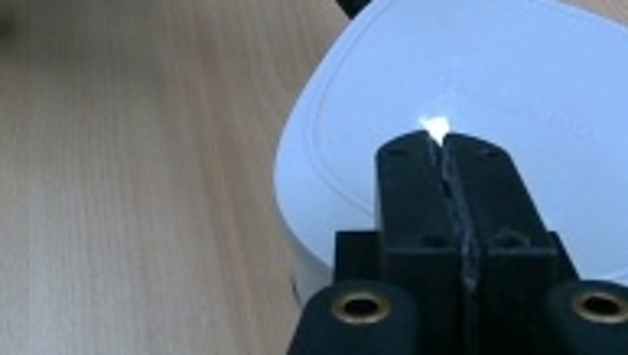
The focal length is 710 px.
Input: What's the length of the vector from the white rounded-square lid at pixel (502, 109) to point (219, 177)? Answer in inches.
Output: 6.2
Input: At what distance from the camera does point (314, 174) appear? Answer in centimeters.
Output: 12.5
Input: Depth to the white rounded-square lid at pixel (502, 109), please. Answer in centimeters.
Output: 13.2
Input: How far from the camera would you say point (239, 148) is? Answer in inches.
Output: 11.1
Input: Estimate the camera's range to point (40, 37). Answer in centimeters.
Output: 32.1
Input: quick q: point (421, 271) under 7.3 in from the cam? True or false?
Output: True.
